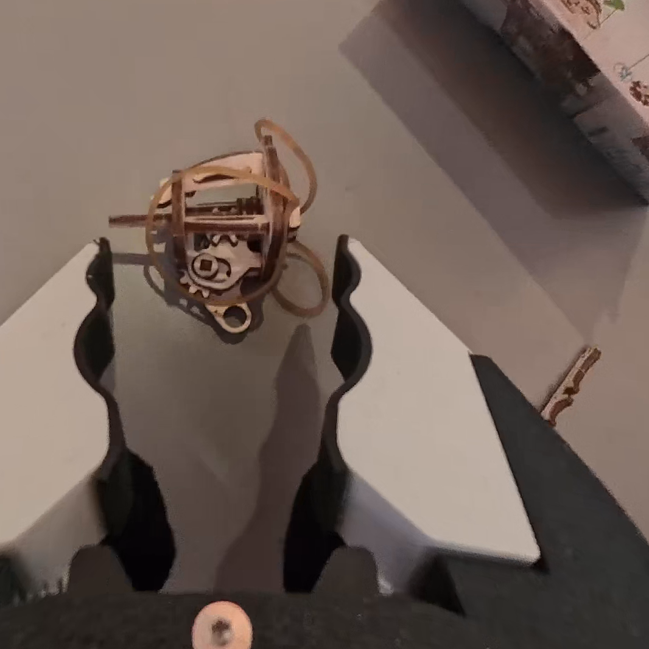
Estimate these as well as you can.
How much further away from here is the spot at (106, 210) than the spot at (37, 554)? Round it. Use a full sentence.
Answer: The additional distance from the camera to the spot at (106, 210), beyond the spot at (37, 554), is 11 cm.
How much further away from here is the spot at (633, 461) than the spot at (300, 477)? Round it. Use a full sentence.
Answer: The additional distance from the camera to the spot at (633, 461), beyond the spot at (300, 477), is 5 cm.
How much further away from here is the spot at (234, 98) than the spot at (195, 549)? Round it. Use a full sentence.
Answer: The additional distance from the camera to the spot at (234, 98), beyond the spot at (195, 549), is 4 cm.
